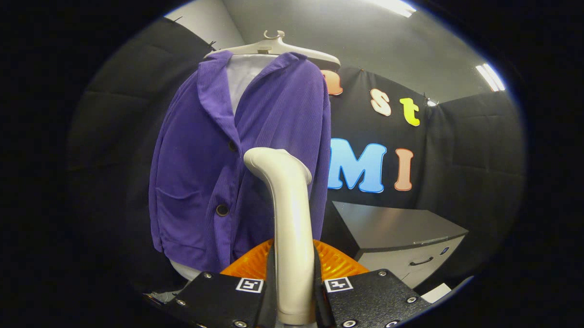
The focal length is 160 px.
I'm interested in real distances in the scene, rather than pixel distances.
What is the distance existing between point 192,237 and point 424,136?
137.9 centimetres

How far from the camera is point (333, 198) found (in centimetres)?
77.1

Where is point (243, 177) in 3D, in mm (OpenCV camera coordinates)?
(-78, 24, 247)

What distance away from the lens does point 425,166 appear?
31.34 inches

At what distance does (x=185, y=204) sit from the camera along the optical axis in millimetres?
243

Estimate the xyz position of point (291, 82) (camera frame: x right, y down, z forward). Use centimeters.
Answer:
(-0.2, -18.2, 26.9)

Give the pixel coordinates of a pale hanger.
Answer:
(279, 47)

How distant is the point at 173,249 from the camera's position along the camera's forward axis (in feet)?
0.737

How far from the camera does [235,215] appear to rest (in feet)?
0.766

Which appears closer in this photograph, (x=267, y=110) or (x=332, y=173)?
(x=267, y=110)

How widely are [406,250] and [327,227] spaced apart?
26.5 centimetres

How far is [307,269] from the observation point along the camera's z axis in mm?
83

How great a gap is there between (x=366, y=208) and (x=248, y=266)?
0.490 meters

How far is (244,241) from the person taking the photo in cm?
23.8

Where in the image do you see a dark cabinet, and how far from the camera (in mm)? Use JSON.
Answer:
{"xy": [404, 242], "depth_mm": 247}

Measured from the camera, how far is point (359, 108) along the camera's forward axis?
0.846 meters

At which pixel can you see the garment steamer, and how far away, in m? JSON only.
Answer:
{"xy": [288, 213], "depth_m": 0.117}

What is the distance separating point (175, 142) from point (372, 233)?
483mm

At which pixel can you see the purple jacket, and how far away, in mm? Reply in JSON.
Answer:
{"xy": [197, 165], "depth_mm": 252}

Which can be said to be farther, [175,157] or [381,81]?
[381,81]

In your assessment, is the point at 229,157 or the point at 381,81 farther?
the point at 381,81
